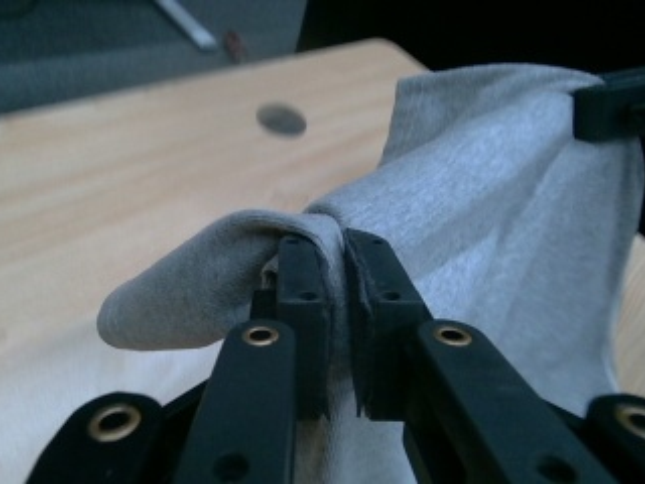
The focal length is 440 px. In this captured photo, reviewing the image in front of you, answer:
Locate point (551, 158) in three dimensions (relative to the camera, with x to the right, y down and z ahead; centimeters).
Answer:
(9.0, -3.3, 18.1)

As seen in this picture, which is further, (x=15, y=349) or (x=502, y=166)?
(x=15, y=349)

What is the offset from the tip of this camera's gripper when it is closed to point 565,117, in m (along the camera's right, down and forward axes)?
(0.100, -0.059, 0.075)

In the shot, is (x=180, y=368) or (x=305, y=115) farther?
(x=305, y=115)

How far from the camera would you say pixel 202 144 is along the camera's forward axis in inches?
14.45

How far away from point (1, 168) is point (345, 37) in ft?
3.85

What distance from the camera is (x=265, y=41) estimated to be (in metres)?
1.76

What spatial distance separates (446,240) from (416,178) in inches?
0.78

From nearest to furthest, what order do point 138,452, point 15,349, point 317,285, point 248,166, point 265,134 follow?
point 138,452 < point 317,285 < point 15,349 < point 248,166 < point 265,134

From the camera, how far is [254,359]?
0.06m

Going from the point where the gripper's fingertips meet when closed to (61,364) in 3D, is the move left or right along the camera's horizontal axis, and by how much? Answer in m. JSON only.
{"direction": "left", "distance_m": 0.144}

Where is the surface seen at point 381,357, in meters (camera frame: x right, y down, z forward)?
(0.010, 0.020, 0.077)

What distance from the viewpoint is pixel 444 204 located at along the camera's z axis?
12.4cm

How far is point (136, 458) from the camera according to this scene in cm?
5.0

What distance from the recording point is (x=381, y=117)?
47.2 centimetres

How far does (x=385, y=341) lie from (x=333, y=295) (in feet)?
0.07

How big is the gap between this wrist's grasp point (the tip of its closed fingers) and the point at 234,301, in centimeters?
2.7

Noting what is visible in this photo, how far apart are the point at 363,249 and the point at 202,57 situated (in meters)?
1.67

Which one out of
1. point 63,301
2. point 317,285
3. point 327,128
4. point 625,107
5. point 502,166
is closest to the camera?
point 317,285

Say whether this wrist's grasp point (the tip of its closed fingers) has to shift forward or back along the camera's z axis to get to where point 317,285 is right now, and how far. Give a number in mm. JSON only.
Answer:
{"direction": "back", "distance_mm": 32}

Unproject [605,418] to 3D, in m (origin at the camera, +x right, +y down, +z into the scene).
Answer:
(0.035, 0.022, 0.057)

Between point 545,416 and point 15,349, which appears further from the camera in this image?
point 15,349

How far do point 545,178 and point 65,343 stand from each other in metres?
0.25

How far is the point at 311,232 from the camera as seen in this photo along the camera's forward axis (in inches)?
3.86

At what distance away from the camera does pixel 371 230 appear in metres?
0.11

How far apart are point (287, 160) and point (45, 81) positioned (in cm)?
124.3

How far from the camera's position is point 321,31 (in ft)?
4.46
